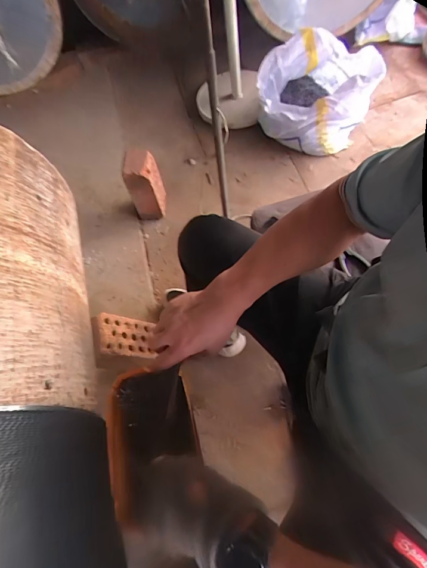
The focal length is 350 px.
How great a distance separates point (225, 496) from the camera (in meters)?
0.367

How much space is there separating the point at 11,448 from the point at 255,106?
136.3 cm

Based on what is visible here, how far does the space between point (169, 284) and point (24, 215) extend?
20.47 inches

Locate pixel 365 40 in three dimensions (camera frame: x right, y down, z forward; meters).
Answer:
(0.613, -0.987, 1.403)

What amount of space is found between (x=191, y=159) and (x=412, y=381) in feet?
3.720

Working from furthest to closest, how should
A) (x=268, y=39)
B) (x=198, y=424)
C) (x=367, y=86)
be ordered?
1. (x=268, y=39)
2. (x=367, y=86)
3. (x=198, y=424)

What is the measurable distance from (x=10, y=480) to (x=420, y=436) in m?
0.426

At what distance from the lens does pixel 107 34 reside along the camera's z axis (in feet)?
4.449

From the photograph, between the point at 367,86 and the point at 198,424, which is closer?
the point at 198,424

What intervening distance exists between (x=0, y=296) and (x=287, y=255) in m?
0.404

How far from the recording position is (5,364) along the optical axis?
17.66 inches

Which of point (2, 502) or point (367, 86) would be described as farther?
point (367, 86)

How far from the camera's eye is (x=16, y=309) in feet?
1.641

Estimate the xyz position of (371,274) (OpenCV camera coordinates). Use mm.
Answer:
(213, -13, 468)

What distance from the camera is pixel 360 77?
3.613ft

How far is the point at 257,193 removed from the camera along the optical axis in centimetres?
118.2

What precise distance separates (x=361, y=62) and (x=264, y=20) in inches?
15.04

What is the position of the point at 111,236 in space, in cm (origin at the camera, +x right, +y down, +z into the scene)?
(-34.0, -15.9, 116.3)

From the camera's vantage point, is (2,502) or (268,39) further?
(268,39)

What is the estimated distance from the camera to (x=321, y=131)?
1172 millimetres

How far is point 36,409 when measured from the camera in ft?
1.474

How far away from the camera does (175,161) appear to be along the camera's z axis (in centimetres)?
138.1

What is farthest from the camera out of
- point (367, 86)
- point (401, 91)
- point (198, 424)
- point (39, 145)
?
point (39, 145)
